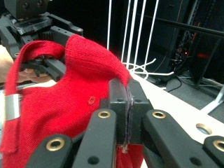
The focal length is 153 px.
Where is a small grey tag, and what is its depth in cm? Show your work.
Pixel: (12, 106)
Edges: (12, 94), (12, 119)
Size in pixels = 119 - 94 = 25 px
Physical size ≈ 1.9 cm
Distance = focal length * physical size / size in pixels = 153 * 1.9 / 25 = 11.6 cm
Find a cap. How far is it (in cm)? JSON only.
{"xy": [75, 98], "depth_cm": 11.6}
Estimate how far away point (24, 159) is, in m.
0.091
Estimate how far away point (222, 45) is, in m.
1.823
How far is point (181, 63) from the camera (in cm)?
201.1
